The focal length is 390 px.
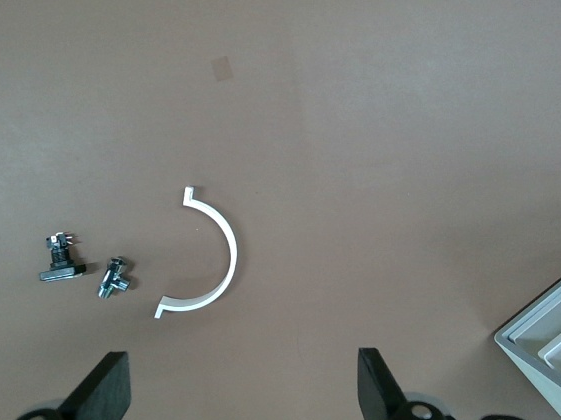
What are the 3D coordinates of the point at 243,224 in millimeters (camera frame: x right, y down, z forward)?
(-53, 21, 556)

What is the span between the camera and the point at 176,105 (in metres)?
0.528

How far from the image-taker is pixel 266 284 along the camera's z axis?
0.570 m

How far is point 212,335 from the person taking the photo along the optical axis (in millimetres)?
577

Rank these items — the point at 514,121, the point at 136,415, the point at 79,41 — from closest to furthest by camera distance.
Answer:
the point at 79,41 → the point at 514,121 → the point at 136,415

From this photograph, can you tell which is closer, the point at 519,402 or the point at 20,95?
the point at 20,95

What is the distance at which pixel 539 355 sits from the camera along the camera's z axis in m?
0.525

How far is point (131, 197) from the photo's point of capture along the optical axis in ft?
1.781

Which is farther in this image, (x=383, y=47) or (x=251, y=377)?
(x=251, y=377)

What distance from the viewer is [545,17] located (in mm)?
537

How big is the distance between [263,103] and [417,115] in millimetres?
216

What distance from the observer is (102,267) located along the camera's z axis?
555mm

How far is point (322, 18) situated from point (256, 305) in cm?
41.3

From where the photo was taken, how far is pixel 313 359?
590 millimetres

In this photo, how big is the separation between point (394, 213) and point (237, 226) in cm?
22.7

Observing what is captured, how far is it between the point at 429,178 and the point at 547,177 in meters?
0.174

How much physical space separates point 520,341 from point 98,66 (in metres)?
0.716

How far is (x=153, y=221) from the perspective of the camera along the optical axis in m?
0.549

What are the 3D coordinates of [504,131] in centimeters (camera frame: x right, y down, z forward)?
(31.8, -11.2, 55.6)

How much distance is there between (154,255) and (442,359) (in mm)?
466

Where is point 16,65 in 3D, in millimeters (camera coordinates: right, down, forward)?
(-357, -195, 510)

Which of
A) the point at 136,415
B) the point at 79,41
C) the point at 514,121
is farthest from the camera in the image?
the point at 136,415

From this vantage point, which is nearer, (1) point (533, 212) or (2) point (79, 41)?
(2) point (79, 41)
